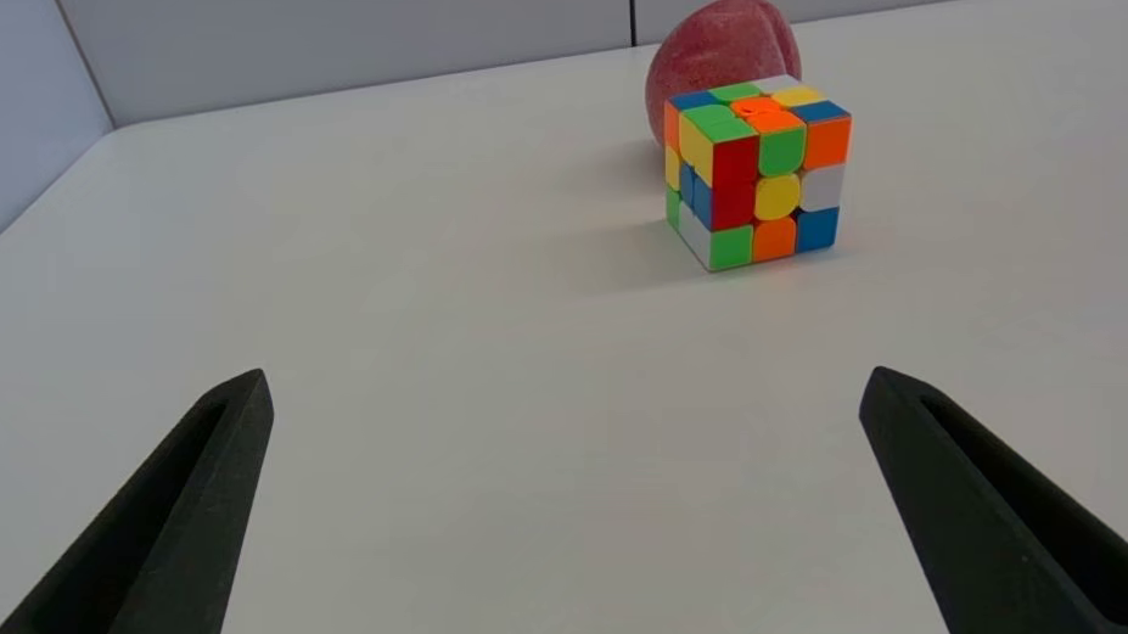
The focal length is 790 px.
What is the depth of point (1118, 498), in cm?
21.2
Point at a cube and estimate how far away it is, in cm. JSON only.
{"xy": [757, 134], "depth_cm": 29.3}
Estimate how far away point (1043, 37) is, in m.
0.474
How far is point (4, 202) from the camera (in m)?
0.486
